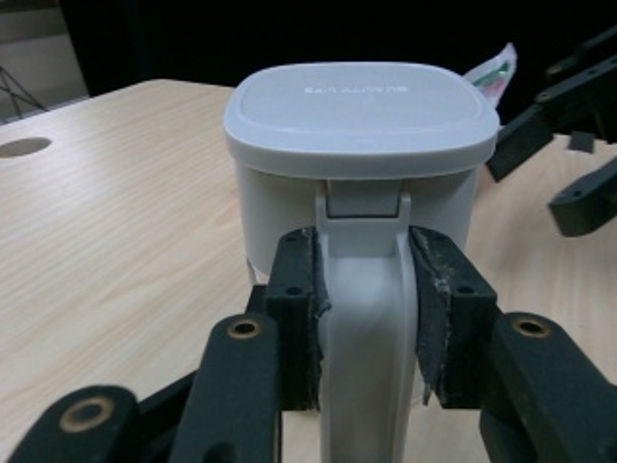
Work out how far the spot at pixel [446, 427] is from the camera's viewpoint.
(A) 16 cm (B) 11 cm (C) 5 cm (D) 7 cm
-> A
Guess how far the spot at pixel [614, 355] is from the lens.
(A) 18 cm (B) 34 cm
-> A
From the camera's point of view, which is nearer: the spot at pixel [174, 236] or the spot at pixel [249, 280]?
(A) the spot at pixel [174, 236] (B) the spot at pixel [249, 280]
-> B
